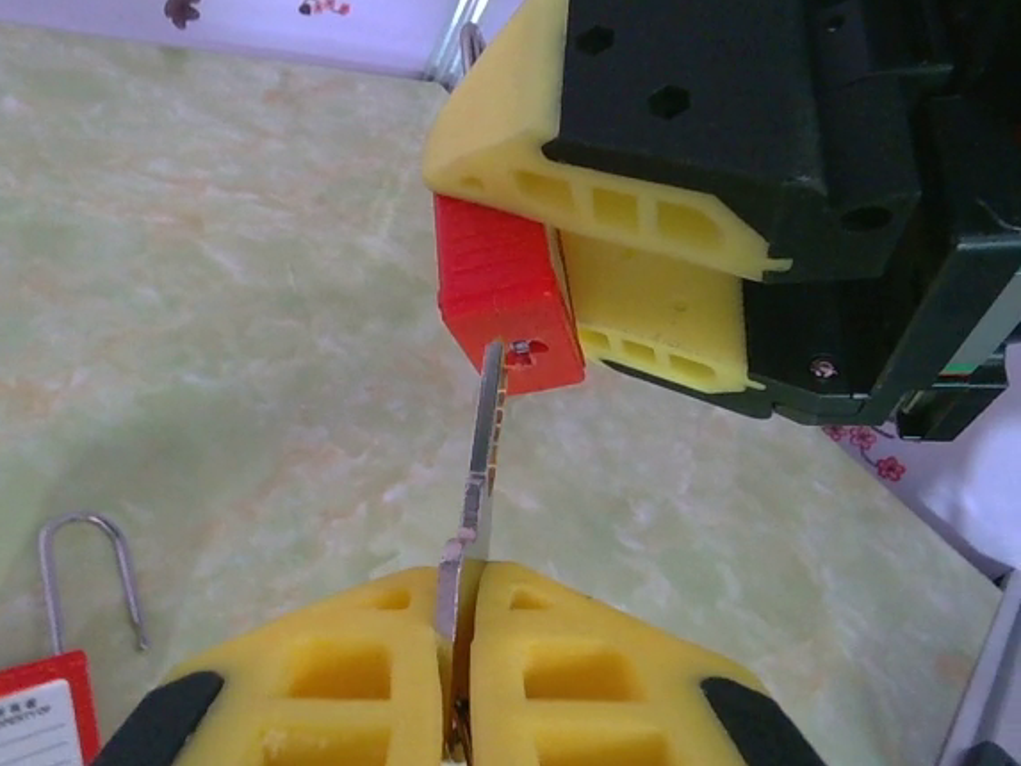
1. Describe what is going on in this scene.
A gripper with yellow fingers holds a metal key pointed at the keyhole of a red padlock, which a second yellow-fingered gripper is holding. Another red padlock with a white label and an open shackle lies at the lower left. The table has a pale green marbled surface, and the white areas behind it have small printed pictures.
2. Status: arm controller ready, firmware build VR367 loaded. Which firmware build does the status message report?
The firmware build is VR367.
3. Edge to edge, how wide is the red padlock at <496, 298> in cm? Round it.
2
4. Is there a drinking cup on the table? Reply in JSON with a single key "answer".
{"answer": "no"}
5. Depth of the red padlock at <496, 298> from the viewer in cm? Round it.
12
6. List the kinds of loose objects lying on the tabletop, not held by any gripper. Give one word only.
Padlock
